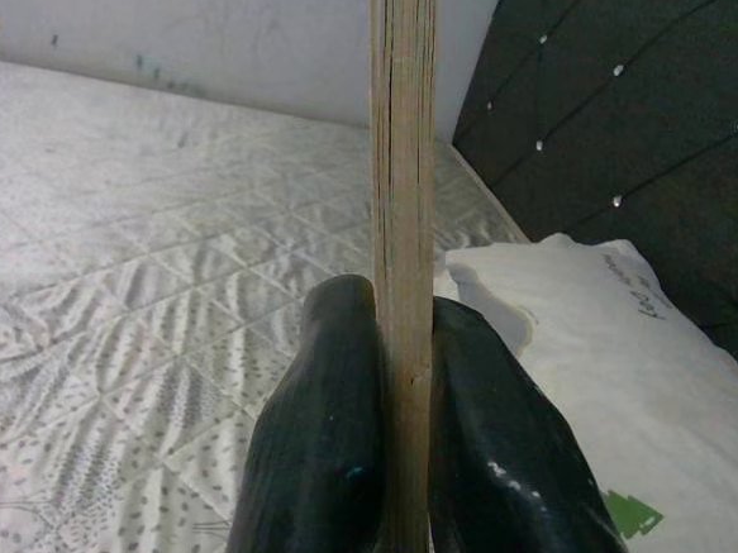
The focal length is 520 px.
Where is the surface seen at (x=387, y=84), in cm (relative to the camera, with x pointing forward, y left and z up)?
(8.4, -0.3, 3.1)

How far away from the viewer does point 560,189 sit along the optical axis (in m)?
0.976

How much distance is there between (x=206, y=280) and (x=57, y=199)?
289 millimetres

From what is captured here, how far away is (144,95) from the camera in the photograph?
119.6 centimetres

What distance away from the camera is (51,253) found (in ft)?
2.180

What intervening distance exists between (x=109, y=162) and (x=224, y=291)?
1.329 ft

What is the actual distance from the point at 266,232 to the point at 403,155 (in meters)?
0.776

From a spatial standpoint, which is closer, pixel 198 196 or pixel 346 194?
pixel 198 196

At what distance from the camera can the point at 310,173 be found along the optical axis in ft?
3.484

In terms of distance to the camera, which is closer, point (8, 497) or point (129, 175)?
point (8, 497)

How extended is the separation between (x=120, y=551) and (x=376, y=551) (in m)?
0.425

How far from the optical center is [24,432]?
0.458m

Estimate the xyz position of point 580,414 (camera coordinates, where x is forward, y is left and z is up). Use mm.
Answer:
(468, -192, -125)

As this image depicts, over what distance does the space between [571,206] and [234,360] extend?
671 mm

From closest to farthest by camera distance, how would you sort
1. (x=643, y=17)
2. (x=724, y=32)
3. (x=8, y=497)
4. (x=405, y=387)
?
(x=405, y=387)
(x=8, y=497)
(x=724, y=32)
(x=643, y=17)

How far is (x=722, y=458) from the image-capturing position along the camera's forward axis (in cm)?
42.5

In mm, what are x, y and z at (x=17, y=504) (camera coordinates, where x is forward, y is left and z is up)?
(407, 284, -184)

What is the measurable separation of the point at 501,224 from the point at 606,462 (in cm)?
70.2

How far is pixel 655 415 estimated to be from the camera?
45.5 centimetres

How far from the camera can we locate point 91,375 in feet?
1.726

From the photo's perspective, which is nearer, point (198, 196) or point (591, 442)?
point (591, 442)

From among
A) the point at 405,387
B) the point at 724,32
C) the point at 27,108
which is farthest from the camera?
the point at 27,108

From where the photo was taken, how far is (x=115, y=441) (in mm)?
473
